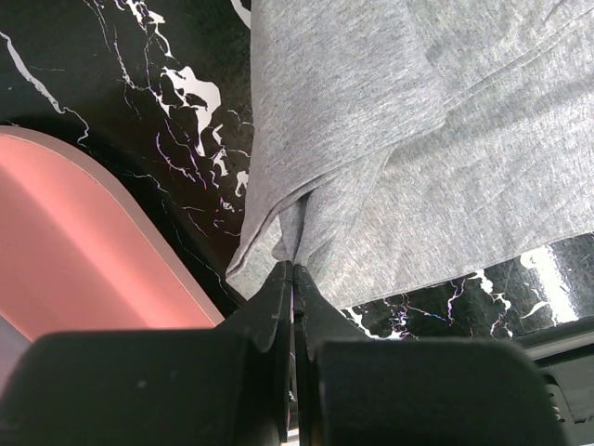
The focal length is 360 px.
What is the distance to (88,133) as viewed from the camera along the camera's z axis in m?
0.249

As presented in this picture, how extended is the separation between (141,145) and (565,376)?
0.393m

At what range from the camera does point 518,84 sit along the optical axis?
0.203 m

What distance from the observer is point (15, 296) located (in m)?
0.298

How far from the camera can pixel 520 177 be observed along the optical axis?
9.09 inches

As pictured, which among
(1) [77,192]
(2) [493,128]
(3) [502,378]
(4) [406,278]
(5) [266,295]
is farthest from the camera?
(4) [406,278]

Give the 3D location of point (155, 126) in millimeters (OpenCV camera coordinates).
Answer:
(-96, -67, 242)

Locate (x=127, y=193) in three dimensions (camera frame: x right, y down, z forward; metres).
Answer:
(-0.119, -0.023, 0.251)

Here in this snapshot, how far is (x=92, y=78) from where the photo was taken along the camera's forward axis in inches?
9.07

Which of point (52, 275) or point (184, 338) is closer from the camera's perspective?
point (184, 338)

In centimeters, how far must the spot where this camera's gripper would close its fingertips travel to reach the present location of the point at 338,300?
15.9

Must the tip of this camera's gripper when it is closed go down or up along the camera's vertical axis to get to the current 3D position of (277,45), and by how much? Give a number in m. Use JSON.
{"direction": "up", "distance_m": 0.102}

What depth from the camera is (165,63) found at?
0.725 feet

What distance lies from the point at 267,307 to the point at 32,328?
32.1cm

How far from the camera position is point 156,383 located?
0.031 m

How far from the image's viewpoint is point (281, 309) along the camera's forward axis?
95mm

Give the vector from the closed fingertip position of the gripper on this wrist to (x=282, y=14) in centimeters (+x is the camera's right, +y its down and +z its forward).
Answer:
(-0.5, -11.8, 1.8)

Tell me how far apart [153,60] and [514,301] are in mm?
310

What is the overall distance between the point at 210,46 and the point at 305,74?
0.085 meters

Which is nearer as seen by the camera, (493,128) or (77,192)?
(493,128)

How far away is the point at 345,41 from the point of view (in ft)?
0.550

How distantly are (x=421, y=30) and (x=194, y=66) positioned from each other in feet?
0.436

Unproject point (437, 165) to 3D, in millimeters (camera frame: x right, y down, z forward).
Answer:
(90, -39, 233)

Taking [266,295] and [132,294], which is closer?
[266,295]

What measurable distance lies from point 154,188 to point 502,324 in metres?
0.295

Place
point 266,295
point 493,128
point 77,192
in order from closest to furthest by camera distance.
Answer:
1. point 266,295
2. point 493,128
3. point 77,192

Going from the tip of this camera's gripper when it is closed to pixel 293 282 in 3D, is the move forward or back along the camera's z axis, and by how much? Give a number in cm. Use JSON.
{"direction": "back", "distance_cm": 2.8}
